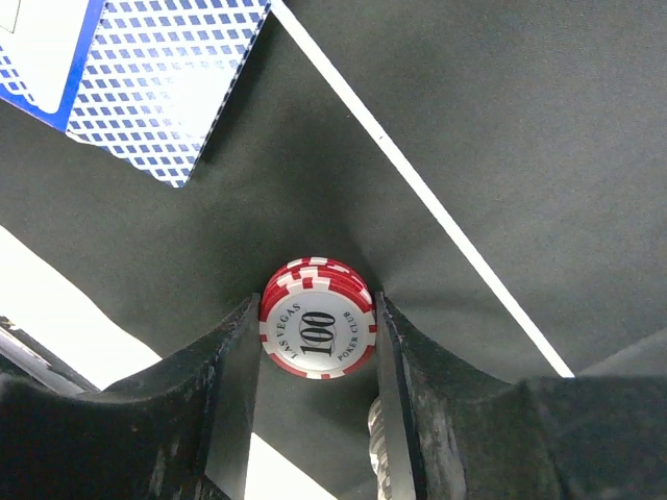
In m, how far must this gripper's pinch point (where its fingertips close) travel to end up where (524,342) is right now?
0.079

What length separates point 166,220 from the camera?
14.1cm

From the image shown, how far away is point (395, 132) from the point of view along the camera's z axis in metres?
0.125

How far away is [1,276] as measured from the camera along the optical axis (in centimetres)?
15.4

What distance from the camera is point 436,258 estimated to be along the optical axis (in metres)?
0.142

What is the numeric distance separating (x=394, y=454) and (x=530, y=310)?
0.077m

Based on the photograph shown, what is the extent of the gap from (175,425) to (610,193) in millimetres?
138

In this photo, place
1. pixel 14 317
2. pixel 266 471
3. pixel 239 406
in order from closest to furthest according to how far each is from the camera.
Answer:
pixel 239 406 → pixel 14 317 → pixel 266 471

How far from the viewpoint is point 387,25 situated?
0.113 meters

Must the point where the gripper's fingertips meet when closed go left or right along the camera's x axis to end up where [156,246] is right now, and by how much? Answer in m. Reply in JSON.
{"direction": "left", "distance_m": 0.058}

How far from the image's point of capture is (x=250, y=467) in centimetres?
19.3

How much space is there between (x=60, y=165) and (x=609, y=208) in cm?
18.1

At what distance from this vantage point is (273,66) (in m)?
0.119

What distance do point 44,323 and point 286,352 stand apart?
4.01 inches

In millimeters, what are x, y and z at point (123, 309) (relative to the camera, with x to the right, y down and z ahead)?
(-83, 22, 158)

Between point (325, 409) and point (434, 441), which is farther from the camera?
point (325, 409)

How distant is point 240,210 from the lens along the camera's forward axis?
13.8 centimetres

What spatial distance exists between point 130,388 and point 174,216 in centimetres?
7.9

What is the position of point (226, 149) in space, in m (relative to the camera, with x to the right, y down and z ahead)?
(-0.035, -0.033, 0.130)

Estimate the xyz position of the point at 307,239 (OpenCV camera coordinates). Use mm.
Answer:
(-10, -5, 141)

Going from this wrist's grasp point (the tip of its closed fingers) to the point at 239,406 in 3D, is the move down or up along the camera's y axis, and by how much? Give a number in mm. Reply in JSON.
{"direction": "down", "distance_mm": 21}

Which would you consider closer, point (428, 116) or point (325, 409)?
point (428, 116)

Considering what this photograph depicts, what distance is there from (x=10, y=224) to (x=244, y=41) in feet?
0.372

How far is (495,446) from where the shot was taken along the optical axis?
48mm

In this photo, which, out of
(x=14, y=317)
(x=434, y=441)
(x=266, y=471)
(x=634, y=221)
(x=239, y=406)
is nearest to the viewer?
(x=434, y=441)

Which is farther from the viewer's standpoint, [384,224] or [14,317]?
[14,317]

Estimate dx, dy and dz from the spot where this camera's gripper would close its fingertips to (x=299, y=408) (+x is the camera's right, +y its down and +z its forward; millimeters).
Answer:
(-10, 47, 26)
